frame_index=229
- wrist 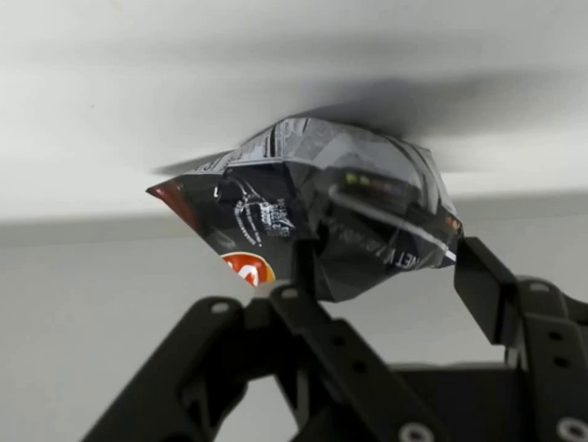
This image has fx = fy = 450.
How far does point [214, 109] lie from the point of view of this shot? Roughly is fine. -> roughly 19 centimetres
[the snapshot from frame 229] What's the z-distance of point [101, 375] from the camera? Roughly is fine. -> roughly 39 centimetres
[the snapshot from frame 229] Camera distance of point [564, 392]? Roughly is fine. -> roughly 8 centimetres
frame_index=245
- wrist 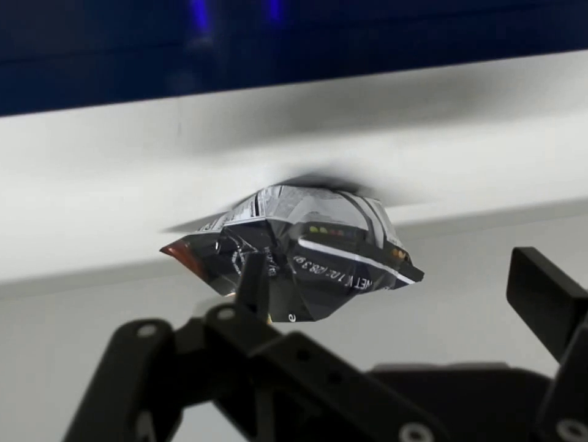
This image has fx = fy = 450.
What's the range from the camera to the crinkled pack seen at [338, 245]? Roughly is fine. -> roughly 27 centimetres
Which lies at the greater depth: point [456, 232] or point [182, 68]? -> point [456, 232]
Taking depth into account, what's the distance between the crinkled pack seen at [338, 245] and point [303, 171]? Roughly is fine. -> roughly 5 centimetres
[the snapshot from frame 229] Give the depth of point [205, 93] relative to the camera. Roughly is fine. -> roughly 18 centimetres
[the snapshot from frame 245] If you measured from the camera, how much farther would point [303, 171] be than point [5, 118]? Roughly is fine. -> roughly 9 centimetres
